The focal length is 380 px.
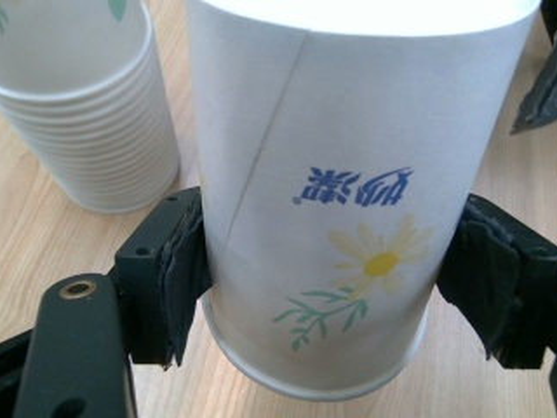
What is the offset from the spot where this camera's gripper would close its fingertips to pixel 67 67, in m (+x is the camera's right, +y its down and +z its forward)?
(-0.084, -0.055, 0.016)

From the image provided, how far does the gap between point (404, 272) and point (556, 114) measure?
89 mm

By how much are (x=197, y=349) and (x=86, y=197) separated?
0.328 ft

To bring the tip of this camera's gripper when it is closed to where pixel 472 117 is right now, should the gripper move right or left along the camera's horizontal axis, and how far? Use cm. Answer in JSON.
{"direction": "right", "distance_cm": 1.8}

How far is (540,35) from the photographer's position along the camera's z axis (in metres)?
0.34

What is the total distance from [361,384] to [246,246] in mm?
50

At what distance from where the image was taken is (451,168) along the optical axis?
61 millimetres

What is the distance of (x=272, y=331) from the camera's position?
8.3 centimetres

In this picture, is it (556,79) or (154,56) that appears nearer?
(556,79)

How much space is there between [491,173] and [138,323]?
26.1 centimetres

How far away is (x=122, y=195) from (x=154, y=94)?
0.204 ft

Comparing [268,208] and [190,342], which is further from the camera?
[190,342]

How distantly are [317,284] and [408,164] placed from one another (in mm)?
29

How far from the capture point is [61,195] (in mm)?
220

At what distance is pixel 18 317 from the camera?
0.19 metres

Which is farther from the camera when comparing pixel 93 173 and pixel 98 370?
pixel 93 173

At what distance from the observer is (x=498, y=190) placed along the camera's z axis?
0.832ft

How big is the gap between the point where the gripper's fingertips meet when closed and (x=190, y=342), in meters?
0.11

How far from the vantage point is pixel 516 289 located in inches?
2.69

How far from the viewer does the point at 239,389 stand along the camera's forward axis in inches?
7.23

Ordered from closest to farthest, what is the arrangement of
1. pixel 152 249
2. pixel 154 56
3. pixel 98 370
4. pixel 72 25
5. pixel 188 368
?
pixel 98 370
pixel 152 249
pixel 72 25
pixel 154 56
pixel 188 368

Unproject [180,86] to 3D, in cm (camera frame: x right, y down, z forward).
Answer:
(-7.0, -8.7, 26.7)

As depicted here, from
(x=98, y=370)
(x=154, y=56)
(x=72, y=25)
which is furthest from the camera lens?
(x=154, y=56)

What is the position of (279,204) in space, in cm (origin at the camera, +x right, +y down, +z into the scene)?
(0.0, -0.1, 6.3)

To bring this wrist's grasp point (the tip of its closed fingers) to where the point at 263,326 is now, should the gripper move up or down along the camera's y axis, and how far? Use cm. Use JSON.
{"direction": "down", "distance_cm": 1.9}

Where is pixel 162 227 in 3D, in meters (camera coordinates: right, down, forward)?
(-0.025, 0.004, 0.080)

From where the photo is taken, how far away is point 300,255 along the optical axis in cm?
6.8
